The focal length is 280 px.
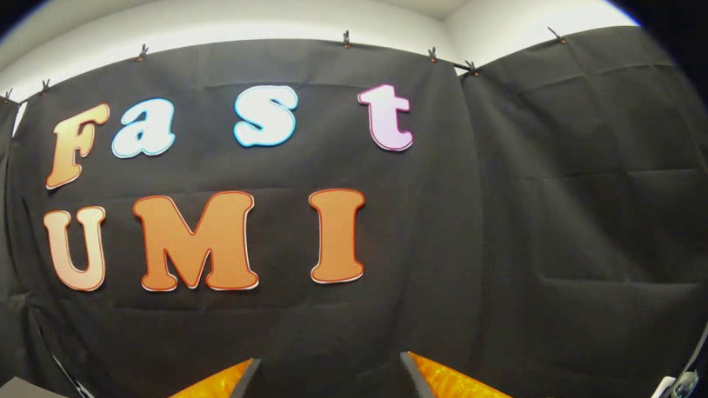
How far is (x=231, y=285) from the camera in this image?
2.499 feet

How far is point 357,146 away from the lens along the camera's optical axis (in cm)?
96.2

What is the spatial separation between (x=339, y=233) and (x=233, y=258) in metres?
0.339

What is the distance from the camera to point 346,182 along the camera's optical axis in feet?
3.027

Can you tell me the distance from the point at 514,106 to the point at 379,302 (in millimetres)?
1071

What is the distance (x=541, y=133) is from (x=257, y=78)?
1086 millimetres

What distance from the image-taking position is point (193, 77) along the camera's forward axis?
2.799ft

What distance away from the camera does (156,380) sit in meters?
0.640

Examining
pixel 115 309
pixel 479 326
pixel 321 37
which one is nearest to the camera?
pixel 115 309

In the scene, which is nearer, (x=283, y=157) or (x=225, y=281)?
(x=225, y=281)

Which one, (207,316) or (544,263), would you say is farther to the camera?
(544,263)

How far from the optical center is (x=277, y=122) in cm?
89.9

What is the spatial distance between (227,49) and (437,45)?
1029 mm

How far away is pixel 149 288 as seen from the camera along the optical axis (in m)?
0.683

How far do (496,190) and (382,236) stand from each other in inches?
20.00

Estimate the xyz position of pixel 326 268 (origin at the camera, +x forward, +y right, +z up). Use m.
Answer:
(0.852, -0.084, -0.247)

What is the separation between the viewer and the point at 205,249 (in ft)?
2.480

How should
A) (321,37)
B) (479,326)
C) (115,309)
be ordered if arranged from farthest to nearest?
(321,37)
(479,326)
(115,309)

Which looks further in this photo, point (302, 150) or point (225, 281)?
point (302, 150)

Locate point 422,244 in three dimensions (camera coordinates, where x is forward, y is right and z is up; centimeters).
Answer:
(95.9, 23.9, -17.4)

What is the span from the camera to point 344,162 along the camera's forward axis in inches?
36.83

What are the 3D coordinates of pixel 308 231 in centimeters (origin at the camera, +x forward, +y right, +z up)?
(85.6, -13.9, -11.2)

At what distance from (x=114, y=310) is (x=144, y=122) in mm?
761
